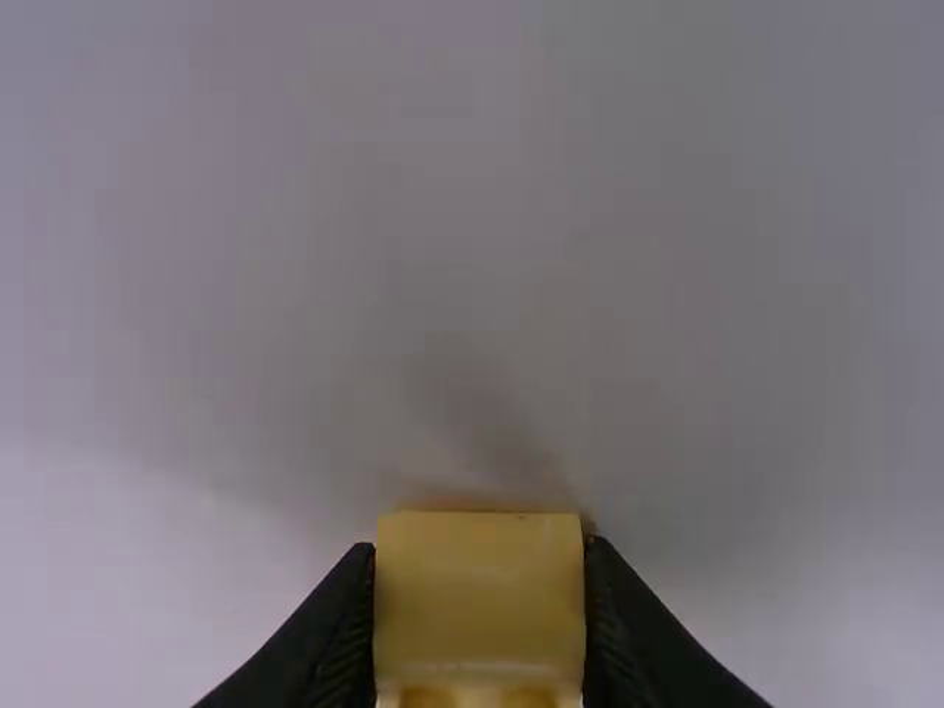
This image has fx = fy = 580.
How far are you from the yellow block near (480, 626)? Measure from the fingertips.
15 millimetres.
